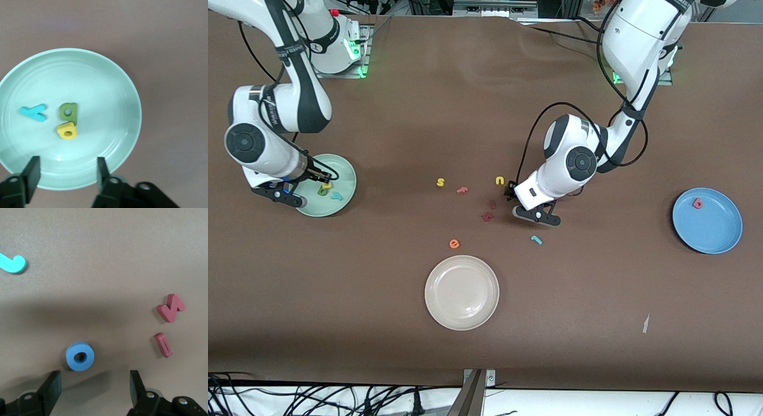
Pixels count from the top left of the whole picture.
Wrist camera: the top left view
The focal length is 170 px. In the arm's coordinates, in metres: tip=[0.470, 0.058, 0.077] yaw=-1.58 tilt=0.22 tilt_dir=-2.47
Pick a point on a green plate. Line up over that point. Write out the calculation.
Green plate: pixel (105, 86)
Where the gripper would land: (64, 132)
Offset right in the image ≈ 0.056 m
Offset up in the image ≈ 0.063 m
Image right, in the arm's axes = (cos(yaw), sin(yaw)) = (cos(-1.58), sin(-1.58)) = (-0.009, -1.000)
Image up, in the arm's axes = (-sin(yaw), cos(yaw)) = (1.000, -0.009)
Move = offset right * image right + offset up * image up = 0.056 * (-0.009, -1.000) + 0.063 * (1.000, -0.009) = (0.062, -0.057) m
New position = tip + move = (0.470, 0.058) + (0.062, -0.057) = (0.532, 0.001) m
Distance to move = sqrt(0.062^2 + (-0.057)^2) = 0.084 m
Lined up to begin with (within 0.02 m)? 0.084 >= 0.02, so no
